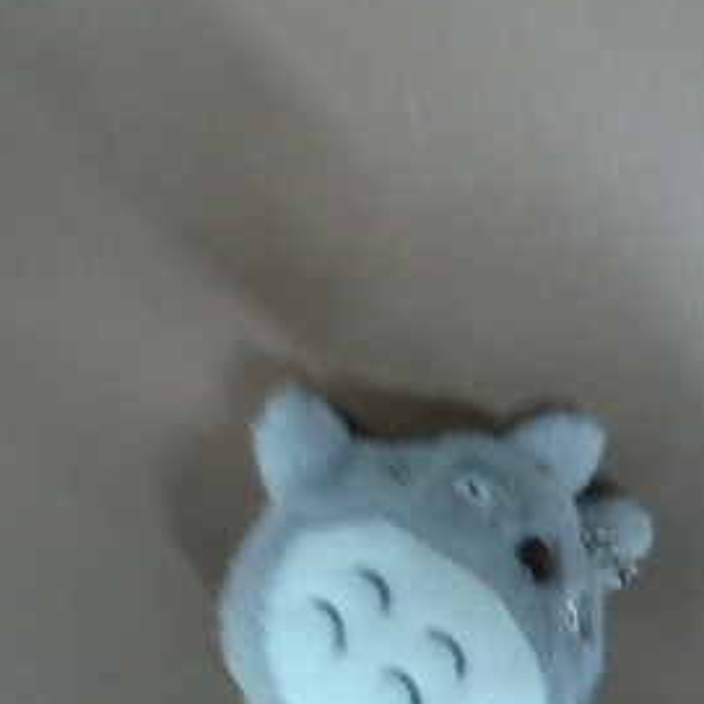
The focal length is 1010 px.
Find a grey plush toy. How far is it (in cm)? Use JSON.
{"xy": [414, 598], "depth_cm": 21.4}
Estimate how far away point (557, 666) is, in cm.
22.0
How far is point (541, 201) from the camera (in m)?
0.230
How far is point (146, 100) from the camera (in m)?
0.209
